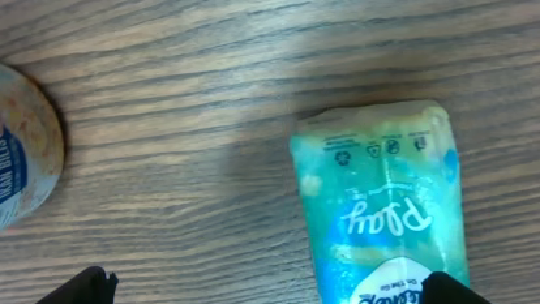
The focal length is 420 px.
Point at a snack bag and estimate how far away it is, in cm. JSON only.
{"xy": [376, 158], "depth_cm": 13.0}
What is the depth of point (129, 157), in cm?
17.1
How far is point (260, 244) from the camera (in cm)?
17.2
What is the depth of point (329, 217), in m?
0.14
